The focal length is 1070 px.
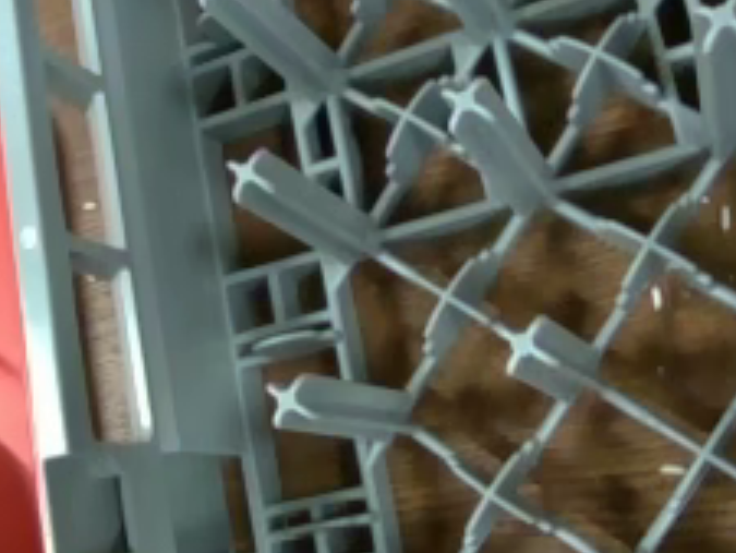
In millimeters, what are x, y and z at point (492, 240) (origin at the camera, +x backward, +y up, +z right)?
(-308, 10, 35)

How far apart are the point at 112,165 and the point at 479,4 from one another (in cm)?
10.8

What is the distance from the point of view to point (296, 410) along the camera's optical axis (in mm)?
231

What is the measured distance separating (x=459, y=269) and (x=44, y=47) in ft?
0.405

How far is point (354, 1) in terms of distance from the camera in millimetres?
313

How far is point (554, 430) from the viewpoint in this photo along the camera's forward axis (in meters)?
0.286

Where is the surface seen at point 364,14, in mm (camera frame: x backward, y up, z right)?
(-318, 78, -2)

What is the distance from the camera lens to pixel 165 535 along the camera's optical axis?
0.266 meters

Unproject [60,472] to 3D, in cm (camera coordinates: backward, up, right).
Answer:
(-23.9, -4.5, -7.1)

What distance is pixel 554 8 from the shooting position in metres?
0.303

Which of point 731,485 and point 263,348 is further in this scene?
point 263,348

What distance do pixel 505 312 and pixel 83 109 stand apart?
13.2cm

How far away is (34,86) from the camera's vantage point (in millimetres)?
261

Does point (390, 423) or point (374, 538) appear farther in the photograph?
point (374, 538)

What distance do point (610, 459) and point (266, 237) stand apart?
0.122 meters

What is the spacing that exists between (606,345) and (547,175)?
0.152ft

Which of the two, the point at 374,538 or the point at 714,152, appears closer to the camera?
the point at 714,152

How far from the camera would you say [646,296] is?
0.967 ft

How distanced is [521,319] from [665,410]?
0.150ft

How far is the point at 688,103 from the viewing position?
29.5cm

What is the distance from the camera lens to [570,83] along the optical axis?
1.005ft
